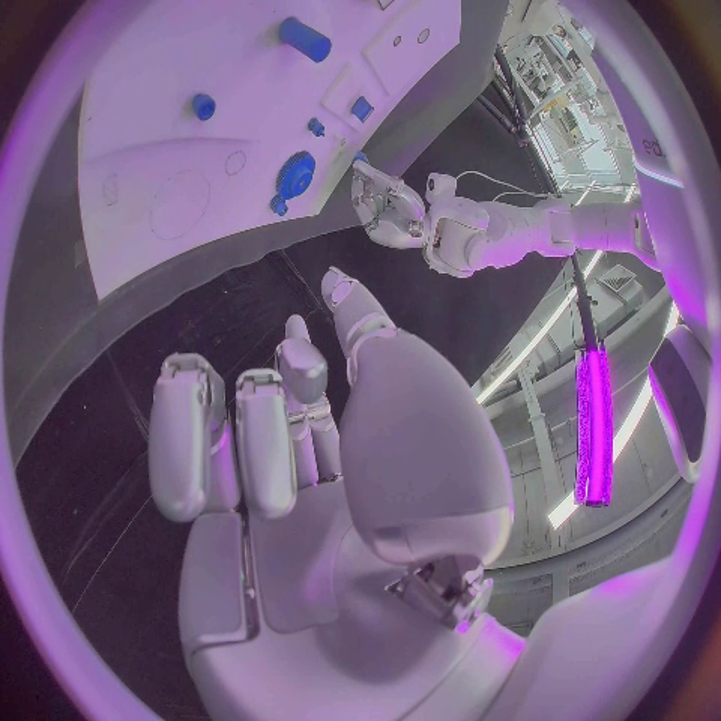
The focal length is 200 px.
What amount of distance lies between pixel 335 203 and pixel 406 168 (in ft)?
1.257

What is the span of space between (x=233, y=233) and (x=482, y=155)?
0.823 m

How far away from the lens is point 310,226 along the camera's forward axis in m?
0.382

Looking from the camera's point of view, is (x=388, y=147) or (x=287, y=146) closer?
(x=287, y=146)

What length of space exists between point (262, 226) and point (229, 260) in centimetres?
6.3

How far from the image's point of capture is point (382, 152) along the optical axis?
0.366 metres

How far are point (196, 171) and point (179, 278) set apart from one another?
0.106 meters

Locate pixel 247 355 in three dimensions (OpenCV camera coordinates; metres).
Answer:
(-0.431, -0.015, 0.756)

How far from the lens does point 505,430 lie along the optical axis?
95.47 inches

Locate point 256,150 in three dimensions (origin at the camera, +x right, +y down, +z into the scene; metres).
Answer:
(-0.100, -0.172, 0.152)

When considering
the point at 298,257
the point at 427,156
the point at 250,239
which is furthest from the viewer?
the point at 298,257

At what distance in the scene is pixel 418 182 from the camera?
0.614m

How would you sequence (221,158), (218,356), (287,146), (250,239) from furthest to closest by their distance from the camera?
(218,356)
(250,239)
(287,146)
(221,158)

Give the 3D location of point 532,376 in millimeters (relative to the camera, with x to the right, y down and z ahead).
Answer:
(2543, 187, 2220)

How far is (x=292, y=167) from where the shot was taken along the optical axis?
20.0 centimetres

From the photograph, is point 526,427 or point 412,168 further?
point 526,427

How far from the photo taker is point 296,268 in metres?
0.964

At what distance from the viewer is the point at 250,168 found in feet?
0.537

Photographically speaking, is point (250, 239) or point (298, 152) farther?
point (250, 239)

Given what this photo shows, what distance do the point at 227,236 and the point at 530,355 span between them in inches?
128.92

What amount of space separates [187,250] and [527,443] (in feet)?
11.701

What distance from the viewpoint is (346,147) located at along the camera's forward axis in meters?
0.264

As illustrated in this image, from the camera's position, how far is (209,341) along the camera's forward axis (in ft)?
2.287
